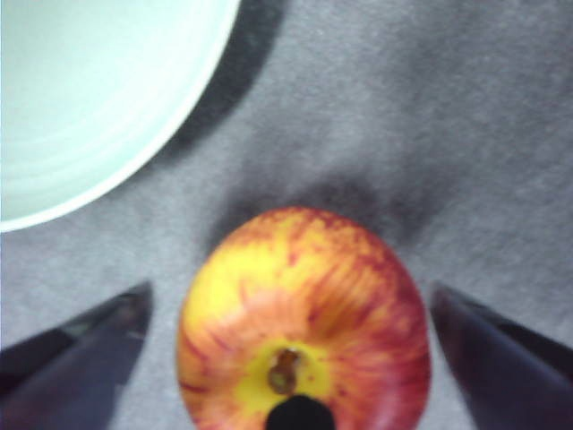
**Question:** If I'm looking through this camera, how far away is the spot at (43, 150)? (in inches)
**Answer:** I'd estimate 5.9 inches.

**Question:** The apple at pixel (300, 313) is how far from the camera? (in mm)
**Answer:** The camera is 90 millimetres from the apple at pixel (300, 313).

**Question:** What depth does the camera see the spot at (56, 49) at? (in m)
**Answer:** About 0.148 metres.

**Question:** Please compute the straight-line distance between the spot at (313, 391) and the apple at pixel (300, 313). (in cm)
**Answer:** 2.2 centimetres

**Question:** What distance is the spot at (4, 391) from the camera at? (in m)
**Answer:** It's about 0.071 metres away.

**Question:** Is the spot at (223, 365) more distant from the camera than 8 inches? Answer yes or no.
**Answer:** No.

